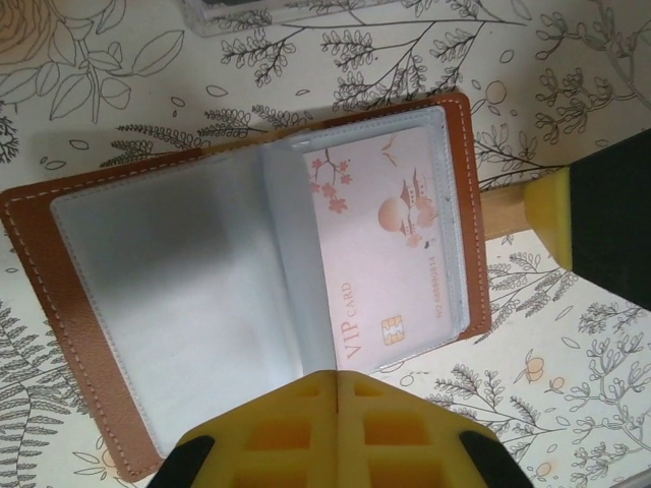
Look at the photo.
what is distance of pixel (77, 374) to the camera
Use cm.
13.2 cm, roughly.
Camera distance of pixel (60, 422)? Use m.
0.150 m or so.
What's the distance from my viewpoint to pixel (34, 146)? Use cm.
I'd estimate 12.6 cm.
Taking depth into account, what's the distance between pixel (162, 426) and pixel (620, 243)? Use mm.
Approximately 163 mm.
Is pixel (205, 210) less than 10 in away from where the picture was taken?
yes
